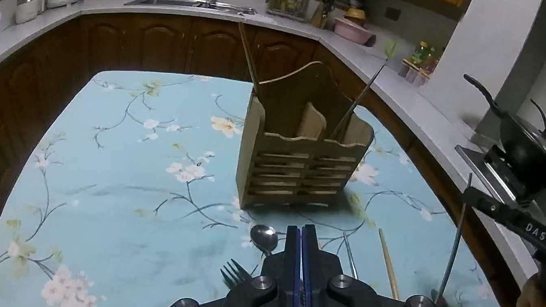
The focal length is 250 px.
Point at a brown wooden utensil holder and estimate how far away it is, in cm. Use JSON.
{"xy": [288, 162], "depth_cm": 30.1}
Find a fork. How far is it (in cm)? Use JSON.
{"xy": [233, 274], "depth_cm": 25.9}
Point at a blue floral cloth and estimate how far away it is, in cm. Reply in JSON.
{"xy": [123, 217], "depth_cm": 25.7}
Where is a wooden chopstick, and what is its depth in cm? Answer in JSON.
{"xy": [385, 249], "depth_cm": 35.5}
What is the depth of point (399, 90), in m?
0.936
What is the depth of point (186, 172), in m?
0.347
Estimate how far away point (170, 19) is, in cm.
107.3
